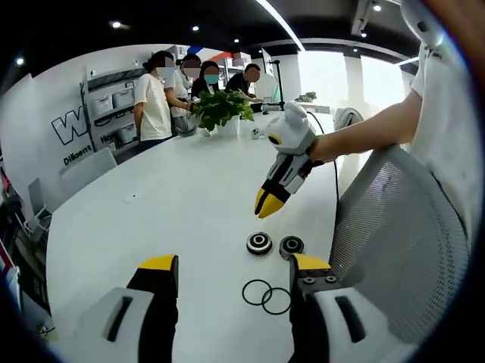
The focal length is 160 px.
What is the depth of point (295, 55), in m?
3.910
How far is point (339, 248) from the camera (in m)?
0.258
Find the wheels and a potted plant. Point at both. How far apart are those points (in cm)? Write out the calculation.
Wheels: at (259, 243), depth ≈ 25.6 cm
Potted plant: at (219, 106), depth ≈ 79.7 cm
Difference in the image plane ≈ 54.6 cm
Depth difference = 79.7 - 25.6 = 54.1 cm
Straight-line distance = √(difference in the image plane² + depth difference²) = √(54.6² + 54.1²) = 76.9 cm
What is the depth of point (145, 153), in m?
0.942
